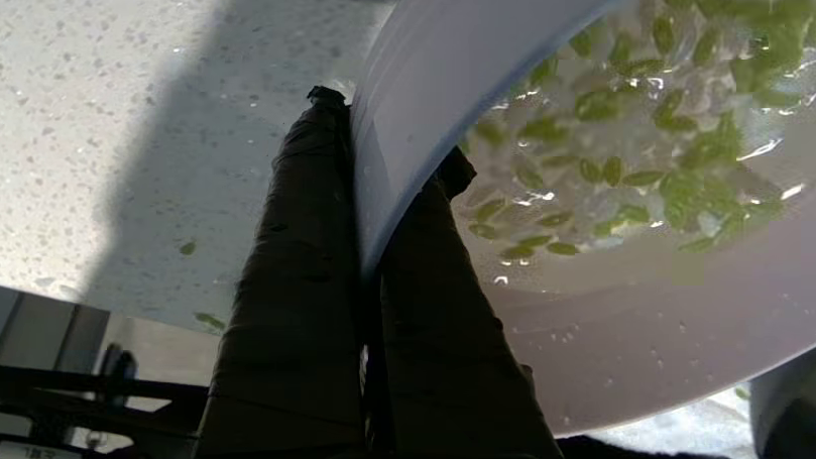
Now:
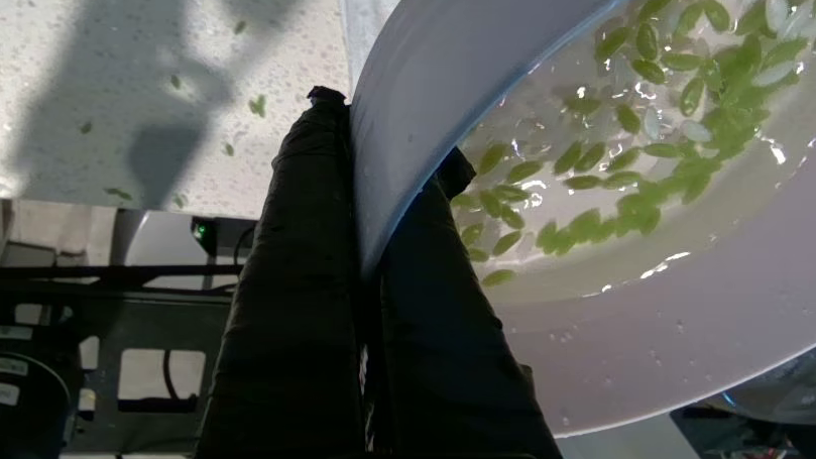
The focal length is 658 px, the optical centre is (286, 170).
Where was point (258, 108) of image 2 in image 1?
hidden
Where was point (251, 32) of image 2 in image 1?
hidden
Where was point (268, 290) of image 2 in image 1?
on the gripper
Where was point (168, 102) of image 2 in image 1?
hidden
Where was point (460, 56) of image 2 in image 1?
on the gripper
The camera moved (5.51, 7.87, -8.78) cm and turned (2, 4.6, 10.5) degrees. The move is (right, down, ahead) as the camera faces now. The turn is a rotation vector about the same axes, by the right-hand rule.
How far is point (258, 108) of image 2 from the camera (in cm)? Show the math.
Same point in image 1: hidden, so can't triangulate
Estimated depth ≈ 39.3 cm
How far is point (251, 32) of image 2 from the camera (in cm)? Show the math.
Same point in image 1: hidden, so can't triangulate
Estimated depth ≈ 36.7 cm
